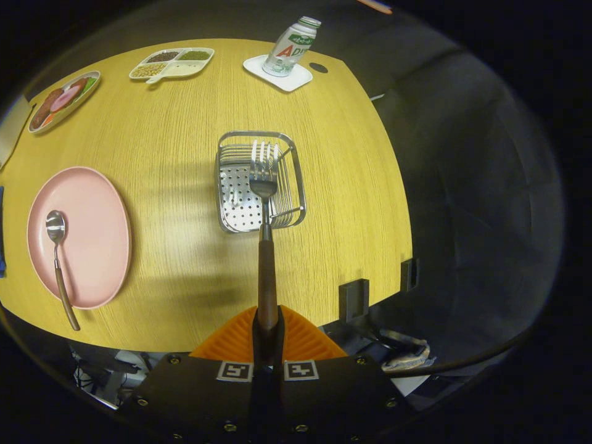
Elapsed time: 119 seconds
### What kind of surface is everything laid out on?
A light wooden tabletop

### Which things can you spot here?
A fork, spoon, pink plate, metal basket, bottle, divided dish and a plate of food

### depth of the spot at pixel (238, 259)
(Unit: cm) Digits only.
25.6

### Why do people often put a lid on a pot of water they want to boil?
The lid traps heat, so the water comes to a boil faster.

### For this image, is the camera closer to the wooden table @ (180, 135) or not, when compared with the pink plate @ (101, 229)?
No

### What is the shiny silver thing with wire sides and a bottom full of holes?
It's a small metal basket or rack.

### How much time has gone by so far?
119 seconds

